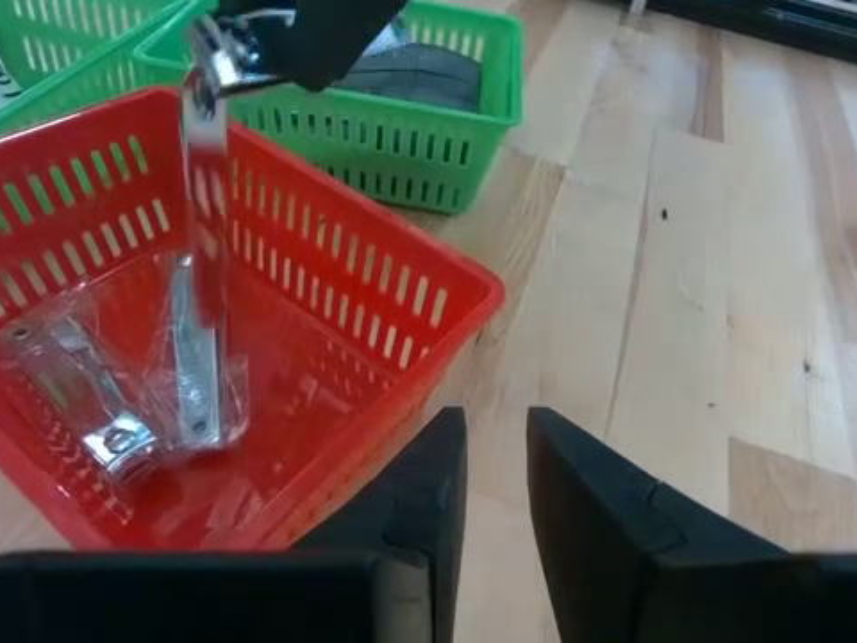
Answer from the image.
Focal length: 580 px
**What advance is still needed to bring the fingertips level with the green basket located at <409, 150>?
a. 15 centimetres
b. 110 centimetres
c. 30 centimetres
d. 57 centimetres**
a

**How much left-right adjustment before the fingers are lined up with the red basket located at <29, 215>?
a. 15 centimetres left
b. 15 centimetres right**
a

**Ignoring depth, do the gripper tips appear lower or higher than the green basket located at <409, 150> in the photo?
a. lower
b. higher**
a

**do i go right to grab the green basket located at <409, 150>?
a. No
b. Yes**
a

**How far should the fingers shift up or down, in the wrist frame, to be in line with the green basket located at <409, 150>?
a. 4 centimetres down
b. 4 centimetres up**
b

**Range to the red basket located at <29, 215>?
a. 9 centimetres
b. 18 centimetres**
b

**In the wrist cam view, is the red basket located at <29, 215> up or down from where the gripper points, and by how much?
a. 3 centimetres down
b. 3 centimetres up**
b

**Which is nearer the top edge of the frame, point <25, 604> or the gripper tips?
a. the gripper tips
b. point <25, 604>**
a

